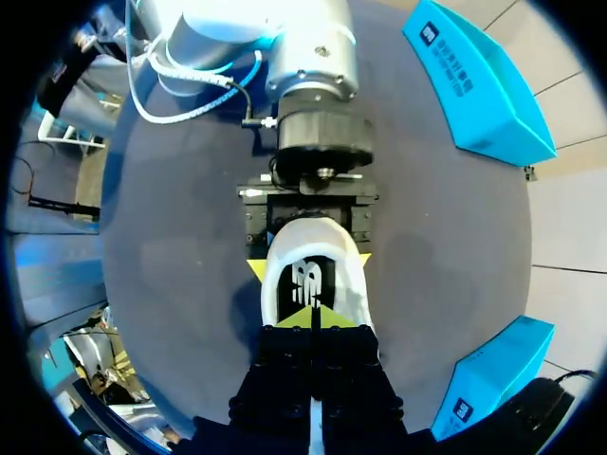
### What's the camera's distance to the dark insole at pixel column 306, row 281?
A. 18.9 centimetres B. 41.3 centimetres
A

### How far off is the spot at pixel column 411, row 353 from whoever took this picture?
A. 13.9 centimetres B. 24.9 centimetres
B

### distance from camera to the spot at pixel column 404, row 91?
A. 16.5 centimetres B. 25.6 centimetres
B

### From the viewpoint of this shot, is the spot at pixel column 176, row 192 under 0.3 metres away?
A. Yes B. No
A

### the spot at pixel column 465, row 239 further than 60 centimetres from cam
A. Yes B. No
B

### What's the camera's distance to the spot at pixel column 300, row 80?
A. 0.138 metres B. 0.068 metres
A

